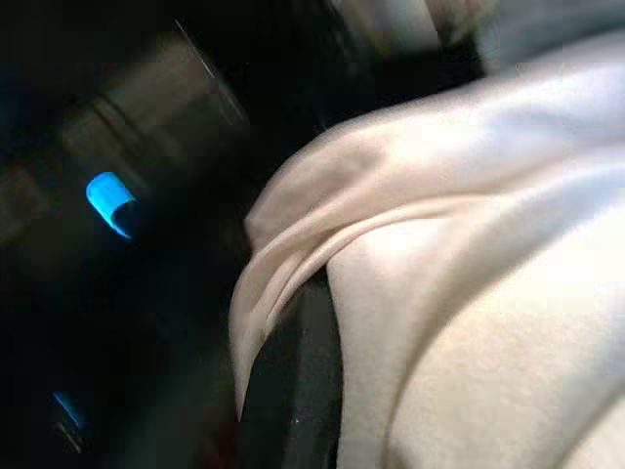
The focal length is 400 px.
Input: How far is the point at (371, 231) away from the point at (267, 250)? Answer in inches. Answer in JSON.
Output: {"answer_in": 1.1}
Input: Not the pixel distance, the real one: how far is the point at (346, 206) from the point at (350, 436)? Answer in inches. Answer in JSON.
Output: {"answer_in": 1.6}
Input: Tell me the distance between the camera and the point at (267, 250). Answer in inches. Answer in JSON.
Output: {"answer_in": 3.6}
